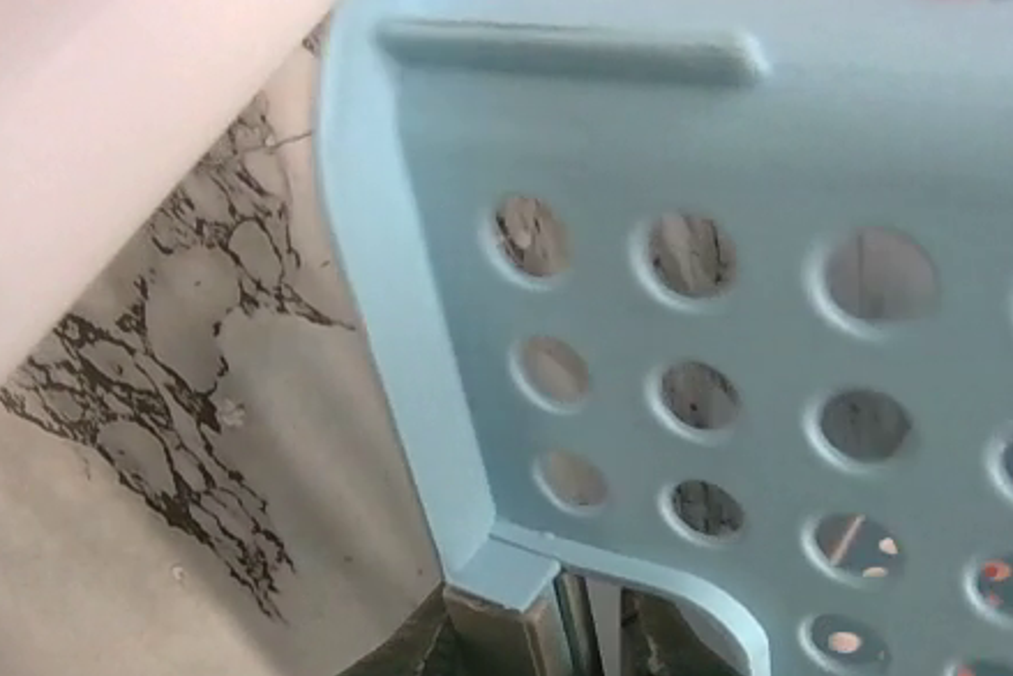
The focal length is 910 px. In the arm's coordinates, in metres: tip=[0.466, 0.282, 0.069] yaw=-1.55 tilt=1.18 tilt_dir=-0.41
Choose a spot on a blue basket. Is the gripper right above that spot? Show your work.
Blue basket: at (836, 287)
Where the gripper would land: (560, 591)
Gap right in the image ≈ -0.028 m, ignoring height (the point only appears right of the landing spot because of the viewpoint)
Gap up in the image ≈ 0.028 m
Image right, in the arm's axes = (cos(yaw), sin(yaw)) = (cos(-1.55), sin(-1.55)) = (0.021, -1.000)
Image up, in the arm's axes = (-sin(yaw), cos(yaw)) = (1.000, 0.021)
Move = gap right × image right + gap up × image up = -0.028 × (0.021, -1.000) + 0.028 × (1.000, 0.021) = (0.027, 0.029) m
New position = tip + move = (0.466, 0.282) + (0.027, 0.029) = (0.493, 0.311) m
Distance to move = √(0.027² + 0.029²) = 0.040 m
Lined up (within 0.02 m)? 0.040 ≥ 0.02, so no
